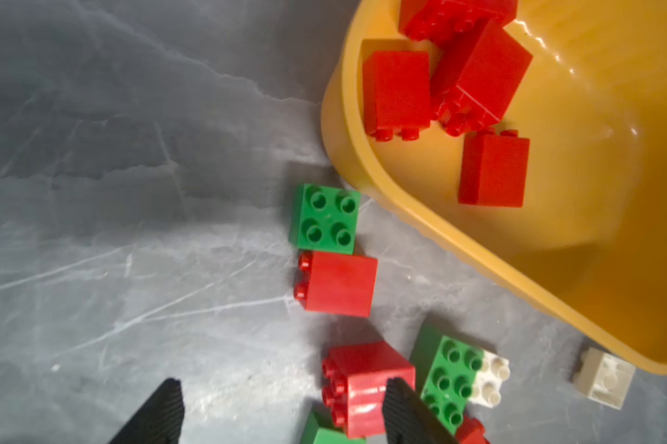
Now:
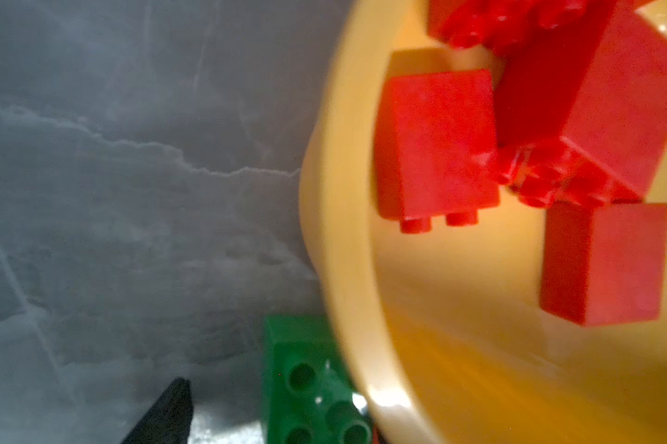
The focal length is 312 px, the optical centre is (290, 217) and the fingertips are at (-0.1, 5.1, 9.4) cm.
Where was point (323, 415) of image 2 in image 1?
[328, 227]
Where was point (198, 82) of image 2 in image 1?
[268, 47]
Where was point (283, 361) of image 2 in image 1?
[309, 195]
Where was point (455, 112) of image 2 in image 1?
[408, 72]
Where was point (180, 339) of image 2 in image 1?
[248, 191]
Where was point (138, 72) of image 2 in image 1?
[237, 38]
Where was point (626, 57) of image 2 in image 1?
[492, 48]
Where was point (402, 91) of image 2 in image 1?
[381, 58]
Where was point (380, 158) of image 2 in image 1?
[366, 95]
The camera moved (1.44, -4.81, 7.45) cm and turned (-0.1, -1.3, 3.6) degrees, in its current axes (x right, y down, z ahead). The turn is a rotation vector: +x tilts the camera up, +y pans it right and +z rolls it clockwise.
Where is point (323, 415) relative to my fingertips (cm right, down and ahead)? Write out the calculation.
In image 1: (328, 227)
Lens distortion: small
Without the rotation = (328, 227) rotated by (0.1, 1.3, -3.6) degrees = (336, 224)
Parallax in y = 224 - 415 = -191 px
Pixels from centre = 224 - 217 = 7 px
Depth = (focal length * move down - pixels from centre * move ahead) / parallax = (312 * (-4.81) - 7 * 7.45) / (-191) = (-1500.72 - 52.15) / (-191) = -1552.87 / (-191) = 8.1 cm
Right of the camera ≈ 0.8 cm
Down from the camera ≈ 4.8 cm
Offset = (right, down, depth) - fingertips = (0.8, 4.8, 8.1) - (-0.1, 5.1, 9.4) = (0.9, -0.3, -1.3) cm
Between the fingers? yes
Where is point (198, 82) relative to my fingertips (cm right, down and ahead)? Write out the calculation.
In image 1: (268, 47)
Lens distortion: small
Without the rotation = (268, 47) rotated by (0.1, 1.3, -3.6) degrees = (264, 48)
Parallax in x = 264 - 198 = 66 px
Pixels from centre = 264 - 290 = -26 px
Depth = (focal length * move right - pixels from centre * move ahead) / parallax = (312 * 1.44 - (-26) * 7.45) / 66 = (449.28 - (-193.7)) / 66 = 642.98 / 66 = 9.7 cm
Right of the camera ≈ -2.9 cm
Down from the camera ≈ -4.0 cm
Offset = (right, down, depth) - fingertips = (-2.9, -4.0, 9.7) - (-0.1, 5.1, 9.4) = (-2.8, -9.1, 0.3) cm
Between the fingers? no
